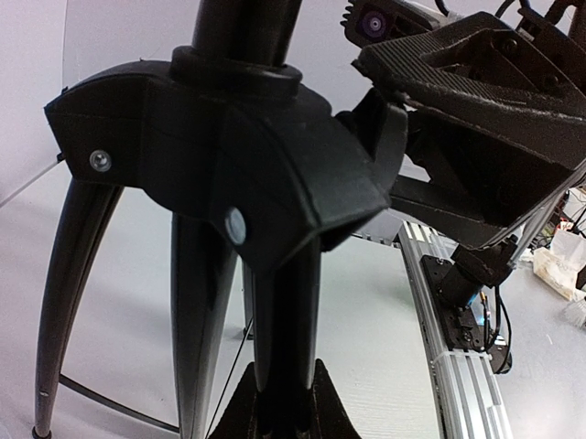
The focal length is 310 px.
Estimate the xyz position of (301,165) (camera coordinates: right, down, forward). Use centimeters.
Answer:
(0.3, -0.7, 4.6)

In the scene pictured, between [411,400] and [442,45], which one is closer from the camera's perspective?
[442,45]

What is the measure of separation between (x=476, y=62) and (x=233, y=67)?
9.3 cm

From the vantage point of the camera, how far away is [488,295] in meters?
0.46

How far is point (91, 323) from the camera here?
0.29 metres

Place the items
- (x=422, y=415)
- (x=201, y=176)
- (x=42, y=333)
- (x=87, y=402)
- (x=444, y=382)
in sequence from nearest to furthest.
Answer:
(x=201, y=176) < (x=42, y=333) < (x=87, y=402) < (x=422, y=415) < (x=444, y=382)

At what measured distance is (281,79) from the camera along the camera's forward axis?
5.4cm

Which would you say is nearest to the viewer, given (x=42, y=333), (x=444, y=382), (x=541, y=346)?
(x=42, y=333)

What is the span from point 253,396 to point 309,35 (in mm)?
494

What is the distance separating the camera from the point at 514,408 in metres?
0.29

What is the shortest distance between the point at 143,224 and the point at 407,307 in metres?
0.43

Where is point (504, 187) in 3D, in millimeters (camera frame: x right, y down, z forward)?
(87, -11, 103)

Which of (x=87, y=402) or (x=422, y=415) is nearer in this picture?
(x=87, y=402)

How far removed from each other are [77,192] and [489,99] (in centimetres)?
10.5

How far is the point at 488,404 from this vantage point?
297 mm

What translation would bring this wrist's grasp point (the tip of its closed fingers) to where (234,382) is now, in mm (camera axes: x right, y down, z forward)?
(-51, 122, 198)

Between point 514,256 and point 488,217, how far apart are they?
1.082ft

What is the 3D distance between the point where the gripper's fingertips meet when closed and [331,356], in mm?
285

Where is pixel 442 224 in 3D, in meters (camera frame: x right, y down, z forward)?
(0.056, 0.004, 0.101)

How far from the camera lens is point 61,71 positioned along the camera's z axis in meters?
0.47

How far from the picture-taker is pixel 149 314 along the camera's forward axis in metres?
0.33

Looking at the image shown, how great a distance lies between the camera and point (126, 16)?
423 millimetres

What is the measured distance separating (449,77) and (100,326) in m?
0.37

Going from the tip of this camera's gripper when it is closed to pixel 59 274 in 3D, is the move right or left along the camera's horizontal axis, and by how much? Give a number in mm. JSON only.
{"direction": "left", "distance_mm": 67}

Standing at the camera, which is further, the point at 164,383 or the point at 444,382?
the point at 444,382

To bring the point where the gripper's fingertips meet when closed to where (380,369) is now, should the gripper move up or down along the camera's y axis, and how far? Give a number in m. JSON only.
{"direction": "down", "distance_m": 0.139}

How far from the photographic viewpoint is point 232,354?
12.57 inches
